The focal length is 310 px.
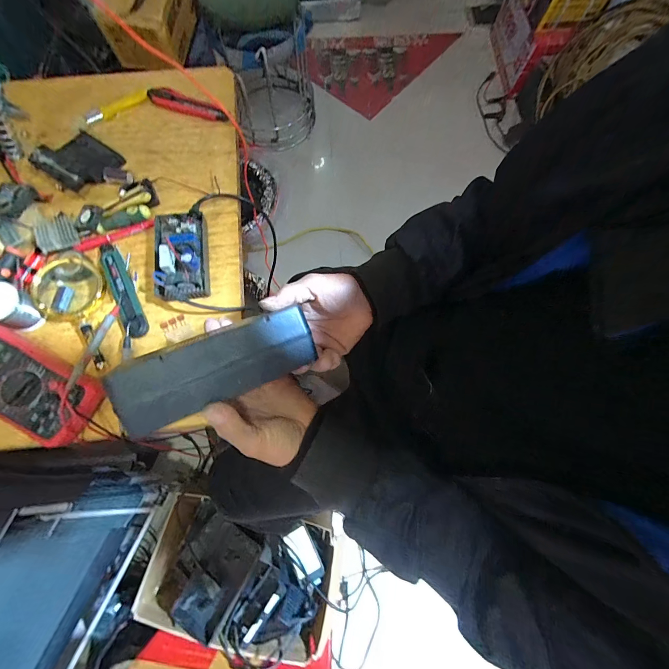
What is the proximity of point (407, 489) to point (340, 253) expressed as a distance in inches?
34.86

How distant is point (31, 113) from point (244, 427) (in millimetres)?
693

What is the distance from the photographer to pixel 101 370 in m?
0.419

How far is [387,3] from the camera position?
4.477ft

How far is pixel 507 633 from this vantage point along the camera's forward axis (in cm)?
24.5

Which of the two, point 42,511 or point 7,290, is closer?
point 7,290

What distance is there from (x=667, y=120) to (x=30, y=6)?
145.5cm

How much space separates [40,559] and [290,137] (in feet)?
4.486

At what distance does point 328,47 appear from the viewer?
130.2 centimetres

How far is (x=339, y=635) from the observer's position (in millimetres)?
844

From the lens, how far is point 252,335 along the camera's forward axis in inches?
10.53

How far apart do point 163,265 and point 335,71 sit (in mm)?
1303

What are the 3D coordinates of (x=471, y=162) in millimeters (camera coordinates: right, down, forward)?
(527, -664, 1188)

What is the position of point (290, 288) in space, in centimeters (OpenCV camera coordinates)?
(-4.6, -4.9, 32.3)

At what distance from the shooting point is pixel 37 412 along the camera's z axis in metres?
0.374

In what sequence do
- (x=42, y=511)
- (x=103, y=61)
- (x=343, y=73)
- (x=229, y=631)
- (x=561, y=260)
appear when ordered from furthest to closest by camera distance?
(x=343, y=73)
(x=103, y=61)
(x=229, y=631)
(x=42, y=511)
(x=561, y=260)

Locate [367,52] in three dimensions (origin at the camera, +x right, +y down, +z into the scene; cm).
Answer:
(14.1, -118.9, 130.0)

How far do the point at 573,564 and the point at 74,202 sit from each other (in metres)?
0.746

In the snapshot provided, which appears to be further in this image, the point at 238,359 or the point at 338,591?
the point at 338,591

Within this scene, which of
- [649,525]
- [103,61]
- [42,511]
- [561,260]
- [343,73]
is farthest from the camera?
[343,73]

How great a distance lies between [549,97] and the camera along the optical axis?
1043 mm

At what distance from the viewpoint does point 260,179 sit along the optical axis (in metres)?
1.091
